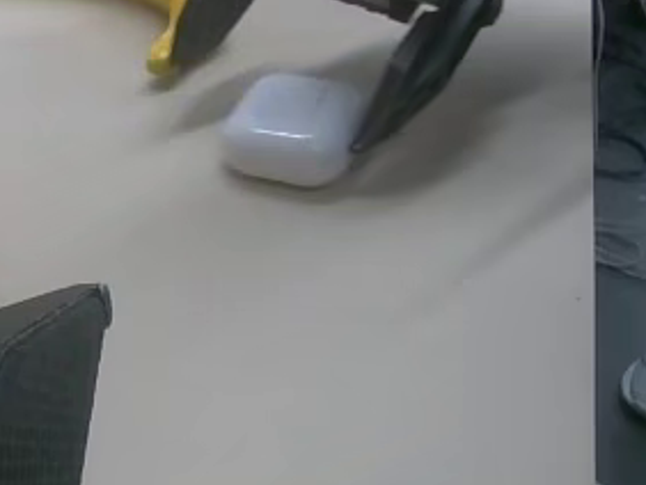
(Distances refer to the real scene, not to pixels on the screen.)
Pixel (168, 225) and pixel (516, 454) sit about 5.2 inches from each other.
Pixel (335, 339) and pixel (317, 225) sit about 2.1 inches from each other.
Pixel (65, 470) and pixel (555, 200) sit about 10.3 inches from each other.
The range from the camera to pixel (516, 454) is 9.1 inches.
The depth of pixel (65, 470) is 3.3 inches.
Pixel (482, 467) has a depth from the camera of 8.9 inches.
